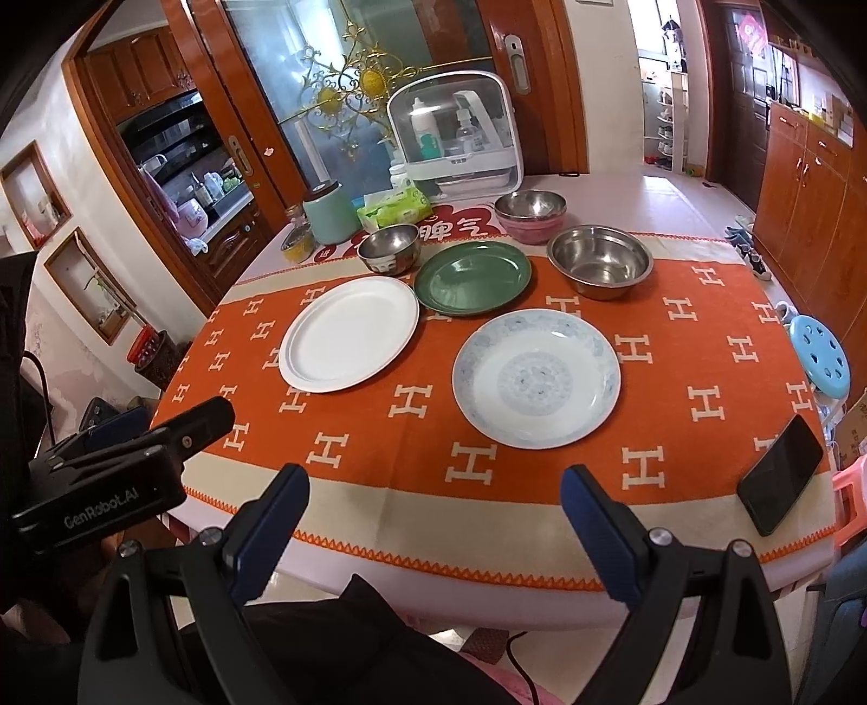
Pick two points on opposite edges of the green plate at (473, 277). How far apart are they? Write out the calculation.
Actual span ≈ 17.5 cm
Edge pixels: (415, 292), (530, 264)
Span in the image = √((530 − 415)² + (292 − 264)²) = 118 px
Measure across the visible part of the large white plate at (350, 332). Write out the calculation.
Actual span ≈ 22.7 cm
Edge pixels: (284, 379), (412, 290)
Span in the image = √((412 − 284)² + (379 − 290)²) = 156 px
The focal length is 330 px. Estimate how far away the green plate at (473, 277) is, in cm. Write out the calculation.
Distance from the camera = focal length × actual span / span in the image = 330 × 17.5 / 118 = 48.9 cm
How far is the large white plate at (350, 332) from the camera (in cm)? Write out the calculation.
Distance from the camera = focal length × actual span / span in the image = 330 × 22.7 / 156 = 48.0 cm
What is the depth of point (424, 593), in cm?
25.2
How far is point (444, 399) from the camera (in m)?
0.374
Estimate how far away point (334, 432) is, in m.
0.384
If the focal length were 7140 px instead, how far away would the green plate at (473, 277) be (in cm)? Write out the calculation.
Distance from the camera = focal length × actual span / span in the image = 7140 × 17.5 / 118 = 1058.9 cm
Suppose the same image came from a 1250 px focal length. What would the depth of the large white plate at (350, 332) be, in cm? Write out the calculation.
Distance from the camera = focal length × actual span / span in the image = 1250 × 22.7 / 156 = 181.9 cm
